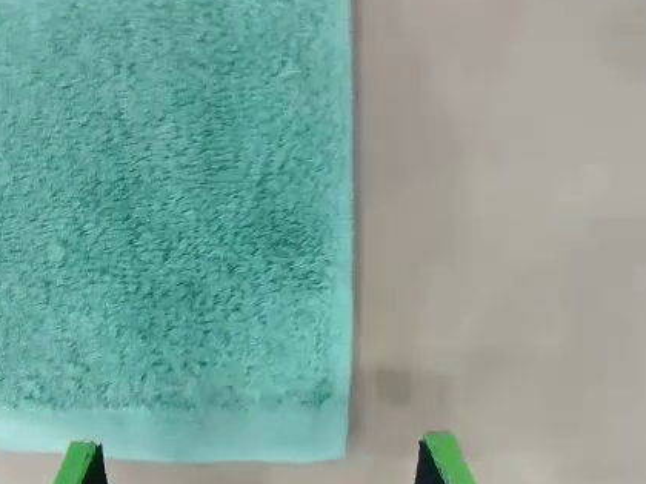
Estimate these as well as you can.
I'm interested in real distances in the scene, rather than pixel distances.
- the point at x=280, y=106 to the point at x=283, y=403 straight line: 8.2 centimeters
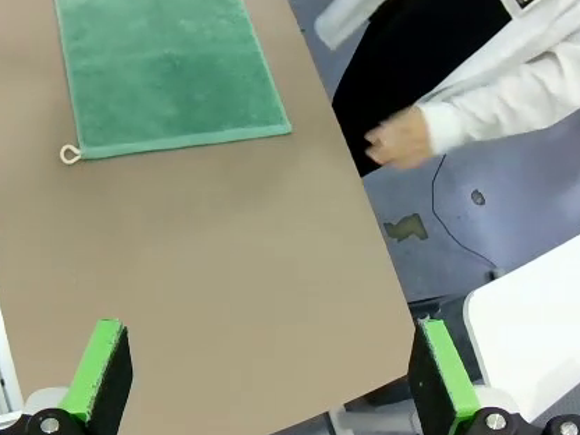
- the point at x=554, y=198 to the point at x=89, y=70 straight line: 253.2 centimeters
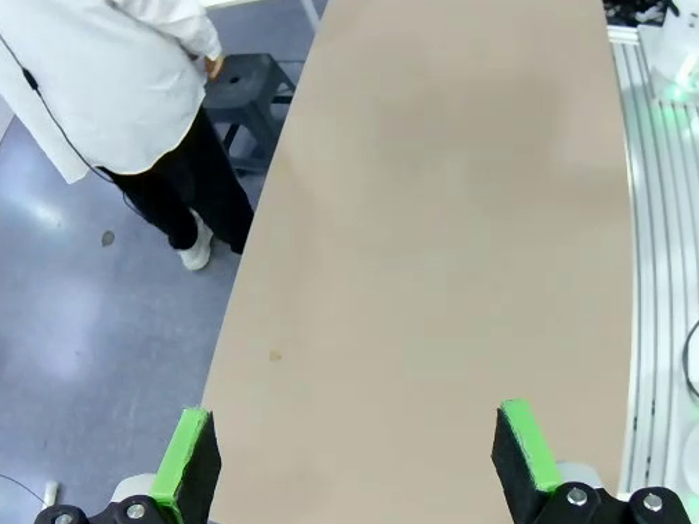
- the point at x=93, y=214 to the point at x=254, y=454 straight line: 199.6 centimeters
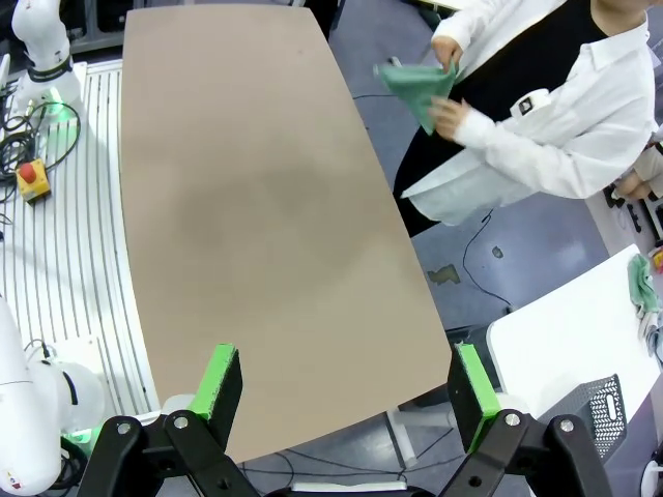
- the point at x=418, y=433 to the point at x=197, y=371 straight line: 135.8 centimeters
